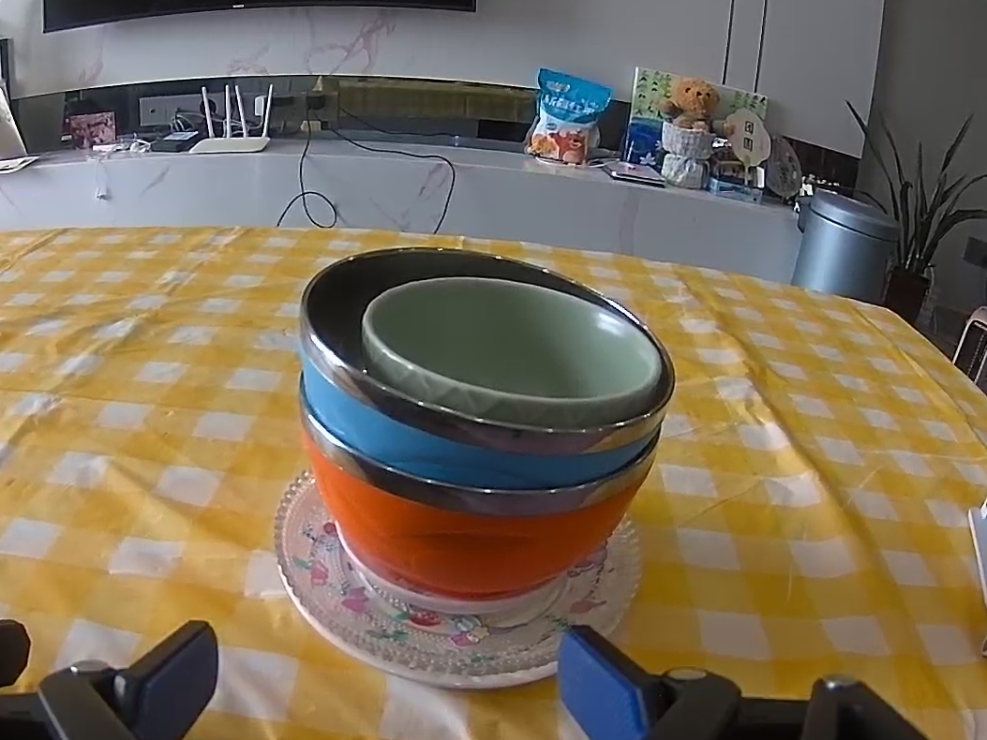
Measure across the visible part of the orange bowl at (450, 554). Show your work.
Real size ≈ 9.7 cm
Edge pixels: (326, 504), (617, 525)
Size in the image = √((617 − 326)² + (525 − 504)²) = 292 px
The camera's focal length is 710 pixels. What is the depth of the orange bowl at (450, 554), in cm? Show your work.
Distance from the camera = focal length × real size / size in the image = 710 × 9.7 / 292 = 23.6 cm
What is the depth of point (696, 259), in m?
1.65
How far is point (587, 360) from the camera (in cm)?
25.0
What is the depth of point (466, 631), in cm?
25.3
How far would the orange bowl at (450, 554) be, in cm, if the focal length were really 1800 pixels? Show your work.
Distance from the camera = focal length × real size / size in the image = 1800 × 9.7 / 292 = 59.8 cm
